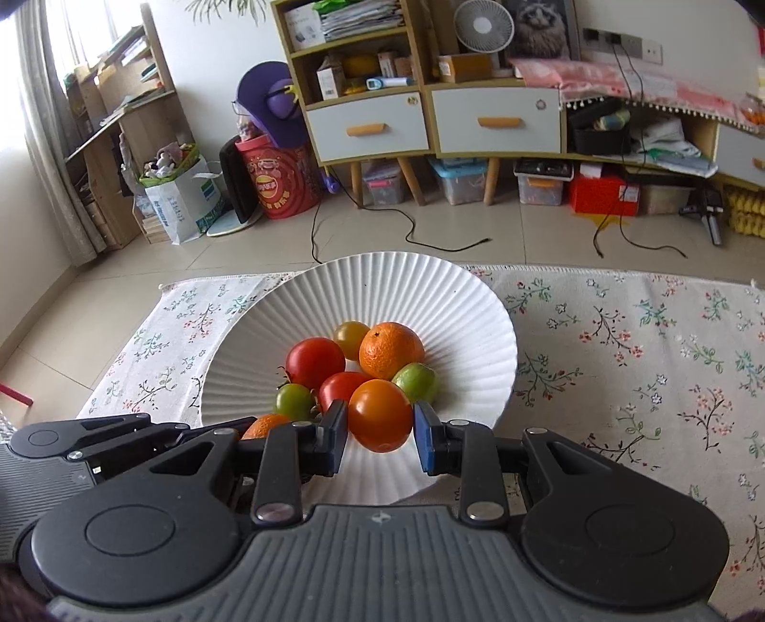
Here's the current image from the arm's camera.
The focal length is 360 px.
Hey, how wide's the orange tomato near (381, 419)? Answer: Somewhere near 28 millimeters.
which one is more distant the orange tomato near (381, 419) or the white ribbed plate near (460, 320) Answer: It would be the white ribbed plate.
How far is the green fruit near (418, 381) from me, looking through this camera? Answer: It's about 187 millimeters away.
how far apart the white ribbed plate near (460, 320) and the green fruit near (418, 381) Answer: It comes to 65 millimeters.
